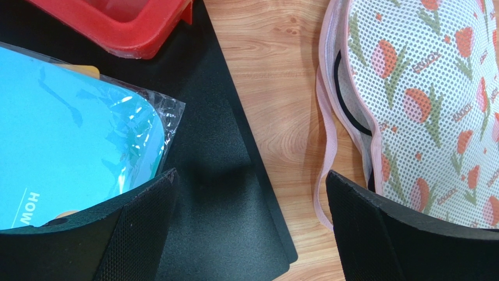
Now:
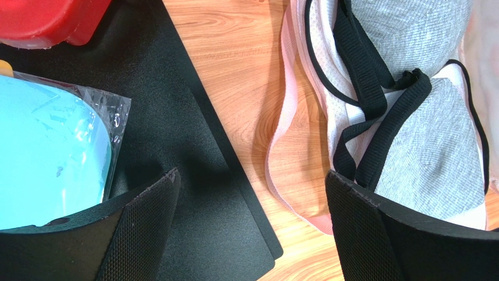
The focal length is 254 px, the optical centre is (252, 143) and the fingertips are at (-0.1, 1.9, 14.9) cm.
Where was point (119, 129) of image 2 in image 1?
[172, 127]
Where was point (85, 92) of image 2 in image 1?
[151, 95]
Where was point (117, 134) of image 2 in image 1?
[171, 131]
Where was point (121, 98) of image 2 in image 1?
[177, 102]
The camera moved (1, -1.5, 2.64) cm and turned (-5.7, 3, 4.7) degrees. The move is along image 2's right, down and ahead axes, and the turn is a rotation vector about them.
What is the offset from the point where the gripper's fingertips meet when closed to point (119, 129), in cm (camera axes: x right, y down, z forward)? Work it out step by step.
Match in image 1: (172, 127)
Lens distortion: small
Without the rotation = (172, 127) rotated by (5.7, -3, -4.7) degrees = (154, 108)
Disparity in x = 154 - 119 = 35 px
Pixels from centre = 154 - 252 = -98 px
Depth = (focal length × move right - pixels from centre × move ahead) / disparity = (254 × 1 - (-98) × 2.64) / 35 = (254 - (-258.72)) / 35 = 512.72 / 35 = 14.6 cm
Right of the camera = (x - centre x) × depth / focal length = (119 - 252) × 14.6 / 254 = -7.6 cm
Down from the camera = (y - centre y) × depth / focal length = (129 - 143) × 14.6 / 254 = -0.8 cm
From the fingertips = (right, down, depth) - fingertips = (-7.6, -0.8, 14.6) - (-0.1, 1.9, 14.9) = (-7.5, -2.7, -0.3) cm
Would closing now pinch that exact spot? no
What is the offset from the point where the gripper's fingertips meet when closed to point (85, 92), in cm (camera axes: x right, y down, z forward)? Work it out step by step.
Match in image 1: (151, 95)
Lens distortion: small
Without the rotation = (151, 95) rotated by (5.7, -3, -4.7) degrees = (128, 76)
Disparity in x = 128 - 85 = 43 px
Pixels from centre = 128 - 252 = -124 px
Depth = (focal length × move right - pixels from centre × move ahead) / disparity = (254 × 1 - (-124) × 2.64) / 43 = (254 - (-327.36)) / 43 = 581.36 / 43 = 13.5 cm
Right of the camera = (x - centre x) × depth / focal length = (85 - 252) × 13.5 / 254 = -8.9 cm
Down from the camera = (y - centre y) × depth / focal length = (92 - 143) × 13.5 / 254 = -2.7 cm
From the fingertips = (right, down, depth) - fingertips = (-8.9, -2.7, 13.5) - (-0.1, 1.9, 14.9) = (-8.8, -4.6, -1.4) cm
Would closing now pinch that exact spot? no
